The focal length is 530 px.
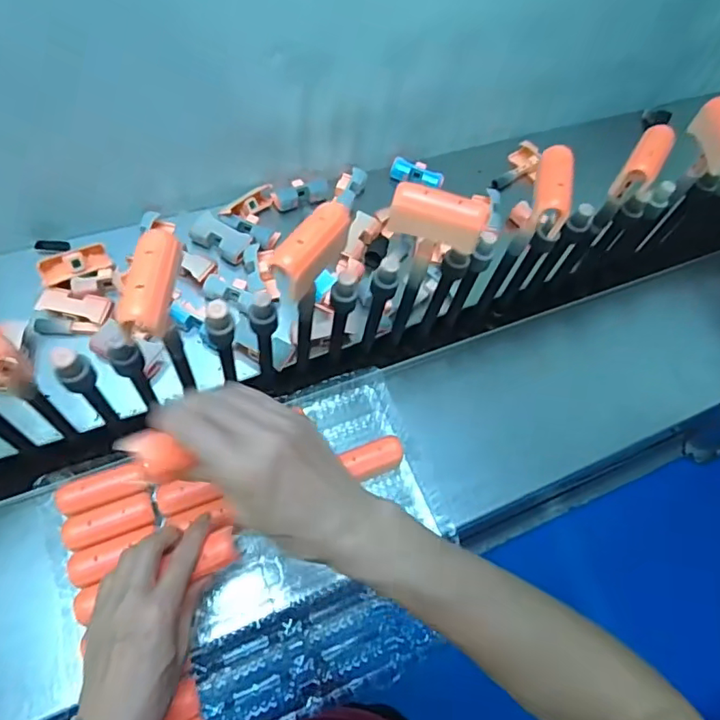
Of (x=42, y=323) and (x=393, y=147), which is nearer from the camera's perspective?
(x=42, y=323)

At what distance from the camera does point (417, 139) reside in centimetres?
76.6

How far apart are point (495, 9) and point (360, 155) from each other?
0.250 metres

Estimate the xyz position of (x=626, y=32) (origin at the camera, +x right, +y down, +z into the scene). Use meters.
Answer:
(0.386, -0.476, 0.754)

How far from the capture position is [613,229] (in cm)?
61.8

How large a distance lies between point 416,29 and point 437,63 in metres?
0.061

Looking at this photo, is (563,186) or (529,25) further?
(529,25)

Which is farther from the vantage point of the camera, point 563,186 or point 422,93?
point 422,93

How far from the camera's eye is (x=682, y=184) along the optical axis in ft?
1.935

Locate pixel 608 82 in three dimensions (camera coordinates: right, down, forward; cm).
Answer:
(39.0, -43.5, 81.7)

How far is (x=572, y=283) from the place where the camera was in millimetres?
665

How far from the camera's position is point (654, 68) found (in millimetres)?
835

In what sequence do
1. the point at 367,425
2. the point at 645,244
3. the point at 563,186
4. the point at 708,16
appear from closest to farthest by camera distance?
the point at 563,186 → the point at 367,425 → the point at 645,244 → the point at 708,16

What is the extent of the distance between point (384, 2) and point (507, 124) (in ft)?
0.934

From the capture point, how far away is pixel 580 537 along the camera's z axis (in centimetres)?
162.6

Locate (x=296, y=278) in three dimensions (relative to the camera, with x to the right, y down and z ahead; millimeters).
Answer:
(-46, -59, 382)

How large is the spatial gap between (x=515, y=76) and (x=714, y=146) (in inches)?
13.00

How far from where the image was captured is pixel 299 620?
0.504 meters

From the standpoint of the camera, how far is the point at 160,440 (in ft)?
1.091

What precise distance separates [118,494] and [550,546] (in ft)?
4.753

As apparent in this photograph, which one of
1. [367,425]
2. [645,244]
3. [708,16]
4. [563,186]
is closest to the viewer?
[563,186]

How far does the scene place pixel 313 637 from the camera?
0.498m

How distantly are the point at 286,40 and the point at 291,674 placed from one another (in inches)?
26.47
